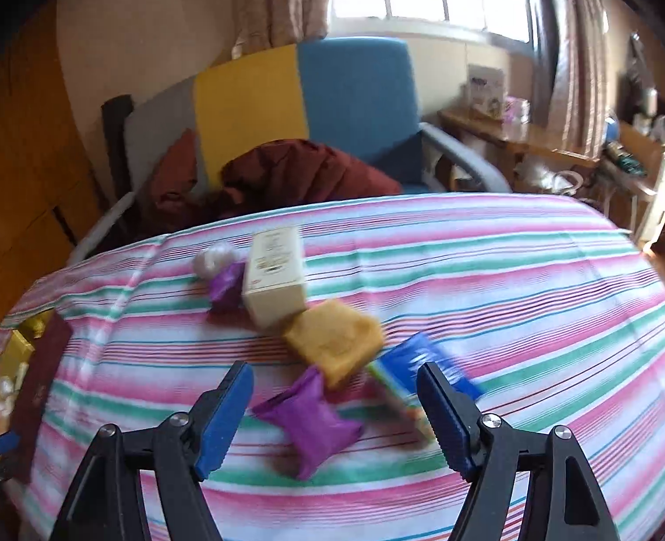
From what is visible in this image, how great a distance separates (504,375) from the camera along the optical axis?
17.6 centimetres

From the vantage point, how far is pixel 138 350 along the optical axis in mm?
235

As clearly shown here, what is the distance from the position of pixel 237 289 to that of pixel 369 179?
378 millimetres

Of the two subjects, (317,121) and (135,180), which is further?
(135,180)

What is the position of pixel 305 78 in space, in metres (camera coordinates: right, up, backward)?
(-0.089, 0.629, -0.718)

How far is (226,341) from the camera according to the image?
239mm

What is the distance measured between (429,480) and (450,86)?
1.352 meters

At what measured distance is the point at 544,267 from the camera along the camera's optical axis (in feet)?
0.853

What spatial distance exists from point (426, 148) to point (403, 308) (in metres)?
0.865

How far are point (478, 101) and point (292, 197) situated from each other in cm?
86.5

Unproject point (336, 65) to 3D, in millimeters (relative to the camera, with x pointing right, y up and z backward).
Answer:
(10, 675, -699)

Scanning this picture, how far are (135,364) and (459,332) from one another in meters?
0.328

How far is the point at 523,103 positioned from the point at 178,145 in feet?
4.823

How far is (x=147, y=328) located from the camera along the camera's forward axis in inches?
10.18

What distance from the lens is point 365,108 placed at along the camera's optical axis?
764 millimetres

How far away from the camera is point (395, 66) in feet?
2.291

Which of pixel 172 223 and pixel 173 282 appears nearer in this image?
pixel 173 282

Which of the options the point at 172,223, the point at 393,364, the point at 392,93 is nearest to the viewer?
the point at 393,364

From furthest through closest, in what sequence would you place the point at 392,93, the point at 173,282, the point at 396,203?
1. the point at 392,93
2. the point at 396,203
3. the point at 173,282

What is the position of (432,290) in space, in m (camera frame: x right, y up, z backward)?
(0.099, -0.019, -0.255)

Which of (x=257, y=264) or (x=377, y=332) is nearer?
(x=377, y=332)

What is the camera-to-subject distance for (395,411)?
0.564 ft

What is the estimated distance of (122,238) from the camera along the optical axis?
3.164 feet
